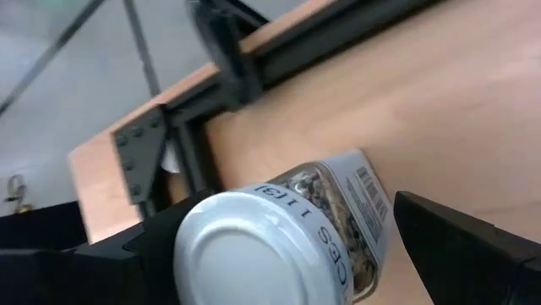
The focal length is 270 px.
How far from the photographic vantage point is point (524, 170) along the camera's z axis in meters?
0.120

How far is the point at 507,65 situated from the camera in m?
0.119

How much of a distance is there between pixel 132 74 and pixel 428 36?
1.682 meters

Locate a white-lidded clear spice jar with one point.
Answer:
(287, 246)

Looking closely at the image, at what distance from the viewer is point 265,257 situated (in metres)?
0.066

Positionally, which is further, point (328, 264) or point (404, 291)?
point (404, 291)

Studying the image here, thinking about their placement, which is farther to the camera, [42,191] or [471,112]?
[42,191]

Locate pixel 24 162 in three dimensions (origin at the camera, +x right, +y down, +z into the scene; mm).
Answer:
(-2035, 54, 2222)

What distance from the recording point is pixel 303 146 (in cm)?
16.8

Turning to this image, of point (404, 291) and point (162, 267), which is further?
point (404, 291)

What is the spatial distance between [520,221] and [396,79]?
8.6 cm

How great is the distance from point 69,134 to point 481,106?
231.1 cm

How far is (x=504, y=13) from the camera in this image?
11.8cm

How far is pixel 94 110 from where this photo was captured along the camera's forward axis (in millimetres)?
1720

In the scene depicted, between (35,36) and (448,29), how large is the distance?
8.925 feet

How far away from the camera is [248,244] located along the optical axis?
2.67 inches

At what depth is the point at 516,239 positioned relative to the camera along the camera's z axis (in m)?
0.066

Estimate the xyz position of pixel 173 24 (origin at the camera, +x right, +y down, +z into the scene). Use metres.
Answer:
(-0.488, -0.643, 1.339)
